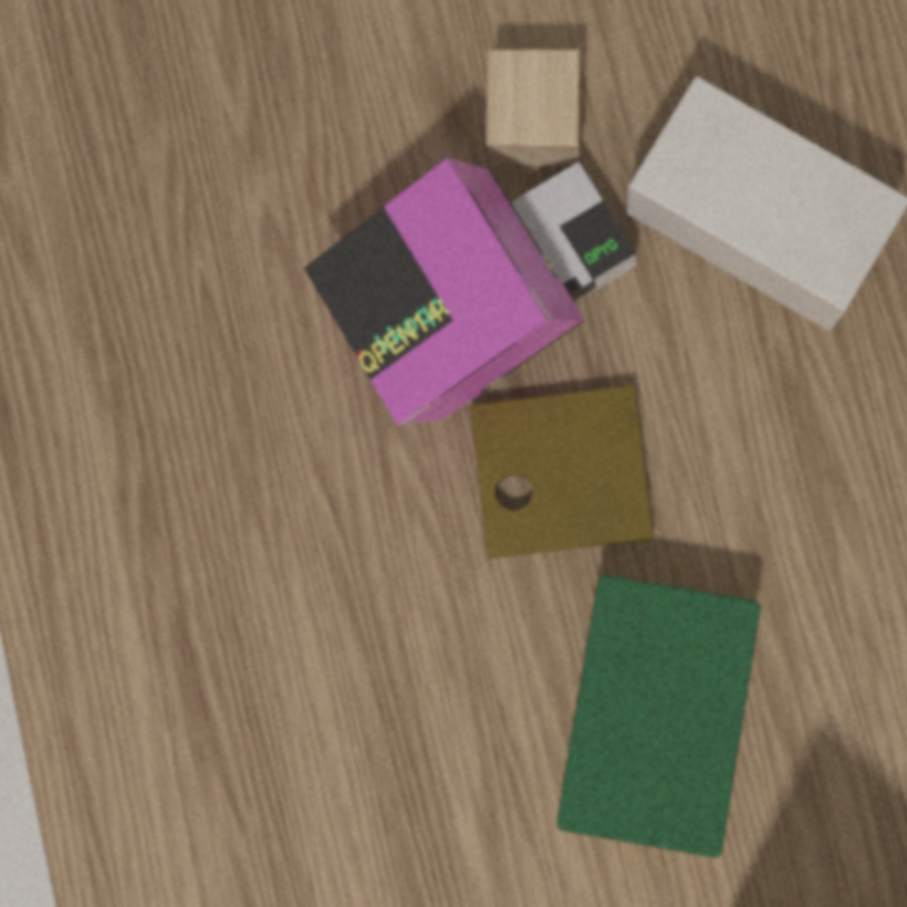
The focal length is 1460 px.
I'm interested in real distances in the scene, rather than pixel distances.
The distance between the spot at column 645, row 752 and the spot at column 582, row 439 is 12.4 cm.
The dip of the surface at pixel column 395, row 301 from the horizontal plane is 20°.
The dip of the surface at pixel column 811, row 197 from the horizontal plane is 0°.
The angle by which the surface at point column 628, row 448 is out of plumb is 90°.
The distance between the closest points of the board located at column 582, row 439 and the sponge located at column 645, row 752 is 1.2 cm.
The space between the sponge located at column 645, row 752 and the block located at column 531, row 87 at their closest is 16.9 cm.
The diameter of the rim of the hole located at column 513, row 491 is 1.5 cm.
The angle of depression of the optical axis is 81°.
